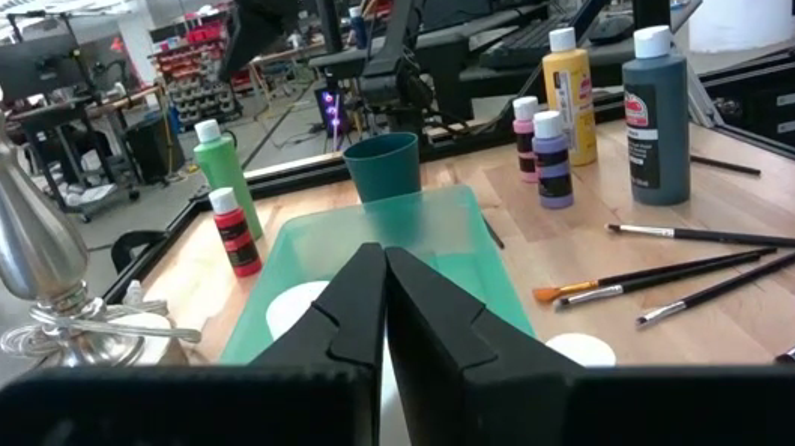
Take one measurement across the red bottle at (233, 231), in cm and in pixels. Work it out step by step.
Actual size ≈ 10.5 cm
Endpoints: (219, 189), (249, 274)
Size in the image = √((249 − 219)² + (274 − 189)²) = 90 px
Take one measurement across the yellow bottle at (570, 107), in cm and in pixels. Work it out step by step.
Actual size ≈ 16.1 cm
Endpoints: (561, 28), (578, 164)
Size in the image = √((578 − 561)² + (164 − 28)²) = 137 px
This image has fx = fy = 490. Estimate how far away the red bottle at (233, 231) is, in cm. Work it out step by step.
Depth = focal length × actual size ÷ size in the image = 490 × 10.5 ÷ 90 = 57.2 cm
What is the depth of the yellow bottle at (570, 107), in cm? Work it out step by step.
Depth = focal length × actual size ÷ size in the image = 490 × 16.1 ÷ 137 = 57.6 cm
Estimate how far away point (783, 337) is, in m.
0.296
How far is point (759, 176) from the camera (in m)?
0.459
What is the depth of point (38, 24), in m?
4.034
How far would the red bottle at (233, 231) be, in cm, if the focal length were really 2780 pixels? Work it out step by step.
Depth = focal length × actual size ÷ size in the image = 2780 × 10.5 ÷ 90 = 324.3 cm
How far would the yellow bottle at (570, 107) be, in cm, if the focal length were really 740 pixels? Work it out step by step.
Depth = focal length × actual size ÷ size in the image = 740 × 16.1 ÷ 137 = 87.0 cm
